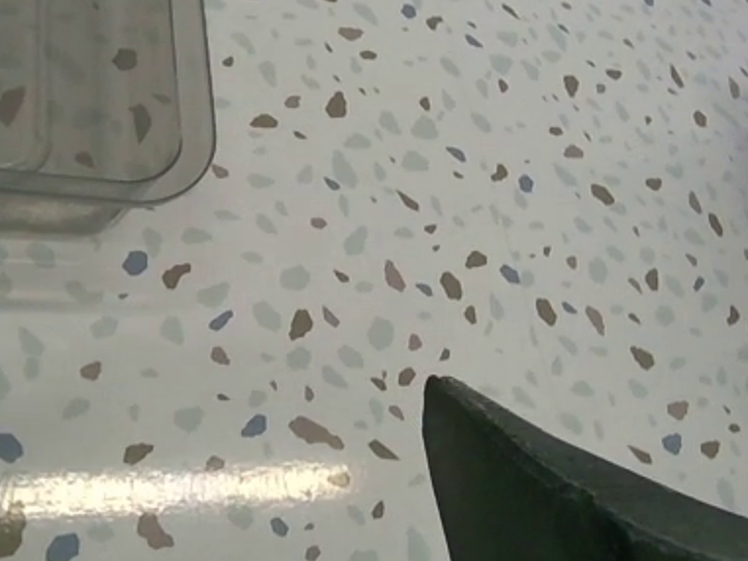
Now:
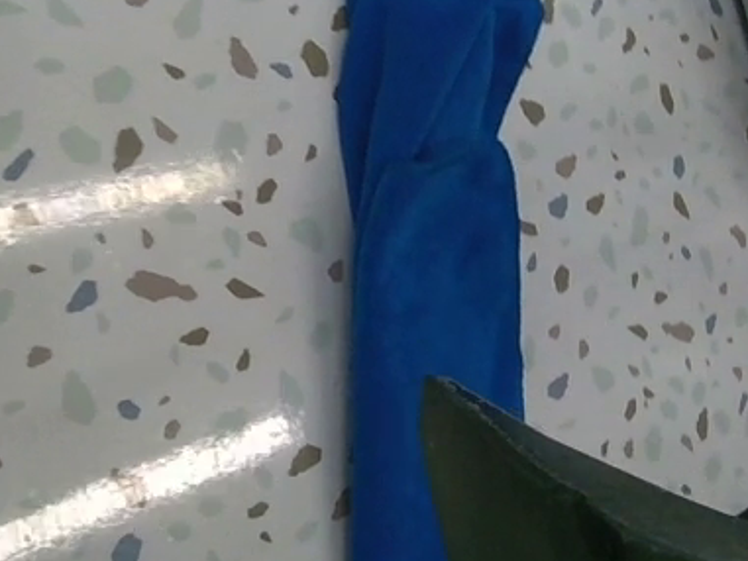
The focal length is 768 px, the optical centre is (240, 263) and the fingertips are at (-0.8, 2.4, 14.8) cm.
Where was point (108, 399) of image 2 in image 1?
[264, 514]
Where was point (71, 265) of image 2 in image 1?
[249, 400]
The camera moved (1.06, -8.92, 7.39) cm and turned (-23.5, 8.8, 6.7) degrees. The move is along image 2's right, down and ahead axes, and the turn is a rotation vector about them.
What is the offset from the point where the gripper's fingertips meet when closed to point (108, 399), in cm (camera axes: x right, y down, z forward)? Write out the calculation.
In image 1: (264, 514)
Lens distortion: small
Corrected for the turn = (264, 514) rotated by (23.5, -8.8, -6.7) degrees = (156, 193)
Disparity in y = 193 − 399 = -206 px
Pixels from centre = 193 − 263 = -70 px
Depth = (focal length × move down − pixels from centre × move ahead) / disparity = (768 × (-8.92) − (-70) × 7.39) / (-206) = (-6850.56 − (-517.3)) / (-206) = -6333.26 / (-206) = 30.7 cm
Right of the camera = (x − centre x) × depth / focal length = (108 − 240) × 30.7 / 768 = -5.3 cm
Down from the camera = (y − centre y) × depth / focal length = (399 − 263) × 30.7 / 768 = 5.4 cm
From the fingertips = (right, down, depth) − fingertips = (-5.3, 5.4, 30.7) − (-0.8, 2.4, 14.8) = (-4.5, 3.0, 15.9) cm
Between the fingers? no
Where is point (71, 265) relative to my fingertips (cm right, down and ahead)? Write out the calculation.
In image 1: (249, 400)
Lens distortion: small
Corrected for the turn = (249, 400) rotated by (23.5, -8.8, -6.7) degrees = (126, 85)
Disparity in y = 85 − 265 = -180 px
Pixels from centre = 85 − 263 = -178 px
Depth = (focal length × move down − pixels from centre × move ahead) / disparity = (768 × (-8.92) − (-178) × 7.39) / (-180) = (-6850.56 − (-1315.42)) / (-180) = -5535.14 / (-180) = 30.8 cm
Right of the camera = (x − centre x) × depth / focal length = (71 − 240) × 30.8 / 768 = -6.8 cm
Down from the camera = (y − centre y) × depth / focal length = (265 − 263) × 30.8 / 768 = 0.1 cm
From the fingertips = (right, down, depth) − fingertips = (-6.8, 0.1, 30.8) − (-0.8, 2.4, 14.8) = (-6.0, -2.3, 16.0) cm
Between the fingers? no
